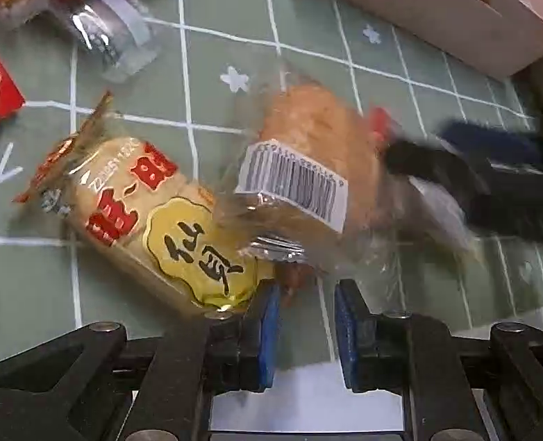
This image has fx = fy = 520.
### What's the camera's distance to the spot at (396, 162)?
21.8 cm

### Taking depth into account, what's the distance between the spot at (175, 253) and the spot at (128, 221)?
1.6 cm

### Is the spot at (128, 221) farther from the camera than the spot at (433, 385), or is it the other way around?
the spot at (128, 221)

